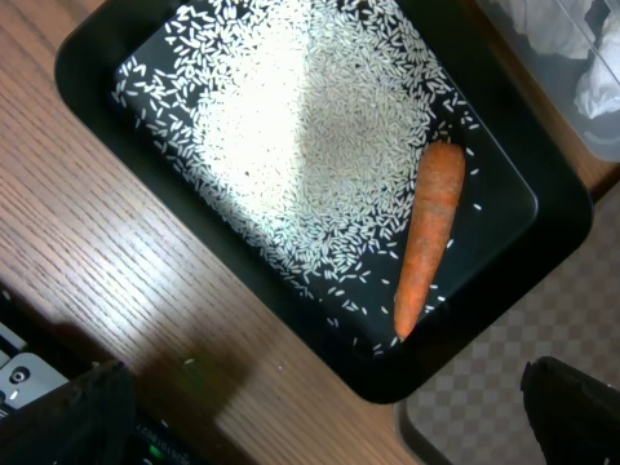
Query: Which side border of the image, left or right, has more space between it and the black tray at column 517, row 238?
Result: Left
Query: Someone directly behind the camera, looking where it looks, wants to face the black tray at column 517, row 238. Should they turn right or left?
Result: Right
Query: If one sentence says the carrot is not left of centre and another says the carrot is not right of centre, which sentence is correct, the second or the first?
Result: The first
